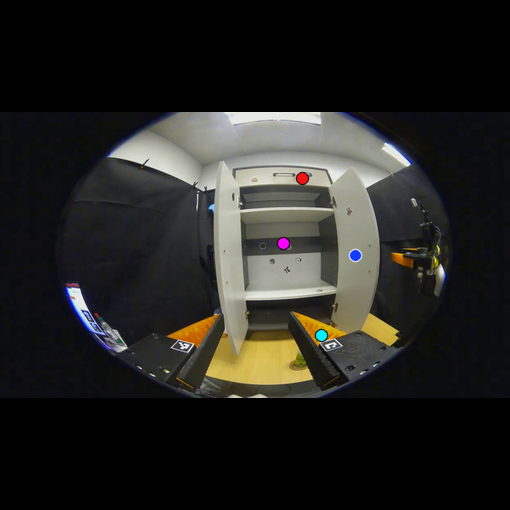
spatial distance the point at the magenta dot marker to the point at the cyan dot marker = 73.4 centimeters
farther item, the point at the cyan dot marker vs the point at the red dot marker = the point at the red dot marker
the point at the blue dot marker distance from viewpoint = 38.3 centimeters
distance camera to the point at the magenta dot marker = 79.2 centimeters
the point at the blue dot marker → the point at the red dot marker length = 45.5 centimeters
